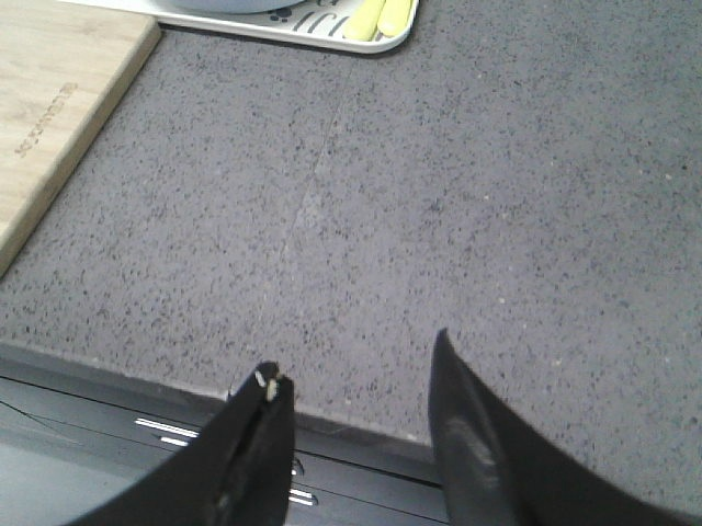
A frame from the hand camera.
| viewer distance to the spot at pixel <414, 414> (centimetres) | 27 |
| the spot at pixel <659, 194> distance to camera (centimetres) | 35 |
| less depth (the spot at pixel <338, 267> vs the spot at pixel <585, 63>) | spot at pixel <338, 267> |
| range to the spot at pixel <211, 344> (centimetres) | 30 |
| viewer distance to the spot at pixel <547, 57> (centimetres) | 42 |
